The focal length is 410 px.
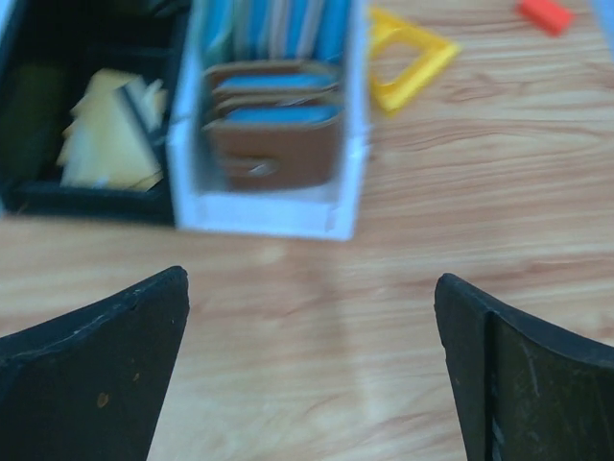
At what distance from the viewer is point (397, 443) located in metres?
0.277

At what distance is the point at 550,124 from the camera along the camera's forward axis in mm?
362

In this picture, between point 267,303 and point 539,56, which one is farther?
point 539,56

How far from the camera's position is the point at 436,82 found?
373mm

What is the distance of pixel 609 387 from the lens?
0.055 m

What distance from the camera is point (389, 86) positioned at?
0.356 meters

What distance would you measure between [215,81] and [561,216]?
0.959 ft

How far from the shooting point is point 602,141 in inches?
14.10

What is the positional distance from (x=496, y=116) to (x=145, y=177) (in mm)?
306

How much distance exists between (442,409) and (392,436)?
40mm

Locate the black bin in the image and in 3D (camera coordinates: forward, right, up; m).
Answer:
(86, 205), at (0.282, -0.147, 0.017)

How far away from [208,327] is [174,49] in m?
0.194

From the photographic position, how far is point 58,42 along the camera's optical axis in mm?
317

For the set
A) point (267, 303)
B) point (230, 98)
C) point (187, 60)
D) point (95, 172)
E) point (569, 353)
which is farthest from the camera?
point (95, 172)

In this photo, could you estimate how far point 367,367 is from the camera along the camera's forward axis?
0.958 ft

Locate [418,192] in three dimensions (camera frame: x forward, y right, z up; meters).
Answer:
(0.337, 0.093, 0.031)

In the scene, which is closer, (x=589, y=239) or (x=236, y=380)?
(x=236, y=380)

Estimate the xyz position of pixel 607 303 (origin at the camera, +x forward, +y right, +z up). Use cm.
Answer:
(31.1, 23.7, -5.8)
